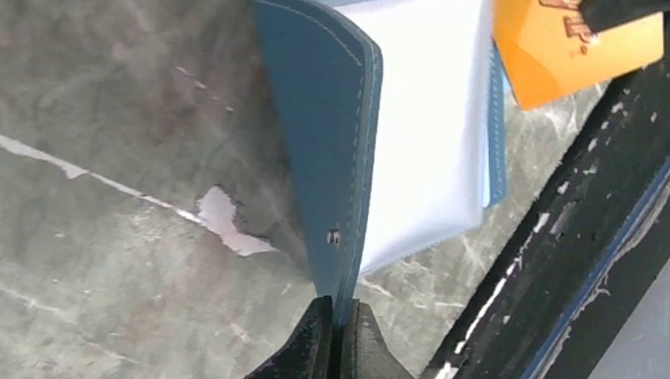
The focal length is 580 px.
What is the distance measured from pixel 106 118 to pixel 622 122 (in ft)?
0.711

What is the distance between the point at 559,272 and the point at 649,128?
3.16 inches

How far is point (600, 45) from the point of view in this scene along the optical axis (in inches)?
7.84

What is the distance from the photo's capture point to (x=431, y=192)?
20.0 centimetres

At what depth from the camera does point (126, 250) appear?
0.174 m

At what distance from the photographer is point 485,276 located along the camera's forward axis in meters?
0.256

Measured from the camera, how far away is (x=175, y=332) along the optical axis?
0.625 ft

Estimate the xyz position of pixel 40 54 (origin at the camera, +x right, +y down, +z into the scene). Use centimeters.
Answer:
(-7.1, -3.2, 14.7)

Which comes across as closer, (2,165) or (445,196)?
(2,165)

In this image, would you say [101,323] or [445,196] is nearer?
[101,323]

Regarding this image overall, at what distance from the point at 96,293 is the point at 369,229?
0.087m

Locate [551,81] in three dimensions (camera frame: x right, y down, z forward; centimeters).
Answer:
(7.8, -3.9, 20.9)

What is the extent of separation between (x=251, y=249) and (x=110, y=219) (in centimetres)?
4.5

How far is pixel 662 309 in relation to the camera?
0.340m

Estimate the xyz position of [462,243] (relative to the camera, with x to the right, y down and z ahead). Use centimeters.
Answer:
(5.4, 2.3, 24.0)

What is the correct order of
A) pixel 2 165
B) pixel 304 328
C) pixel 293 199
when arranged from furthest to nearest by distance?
pixel 293 199
pixel 2 165
pixel 304 328

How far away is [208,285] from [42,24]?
89mm

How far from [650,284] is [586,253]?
2.78 inches

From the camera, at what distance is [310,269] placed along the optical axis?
19.1 centimetres

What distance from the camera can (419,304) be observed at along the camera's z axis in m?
0.242

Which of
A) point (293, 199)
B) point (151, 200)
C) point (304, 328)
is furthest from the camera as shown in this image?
point (293, 199)

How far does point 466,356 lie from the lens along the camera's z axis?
26.9 centimetres

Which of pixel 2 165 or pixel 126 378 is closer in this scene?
pixel 2 165
